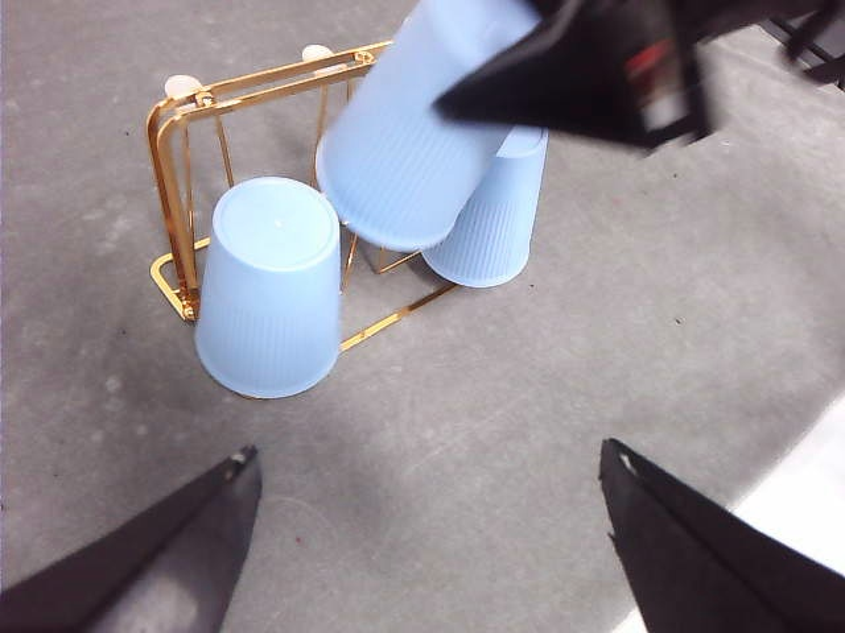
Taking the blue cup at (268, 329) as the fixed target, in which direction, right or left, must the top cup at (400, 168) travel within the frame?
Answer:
Left
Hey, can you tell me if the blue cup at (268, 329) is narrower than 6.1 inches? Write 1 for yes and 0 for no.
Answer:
1
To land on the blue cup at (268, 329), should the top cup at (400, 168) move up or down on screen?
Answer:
Down
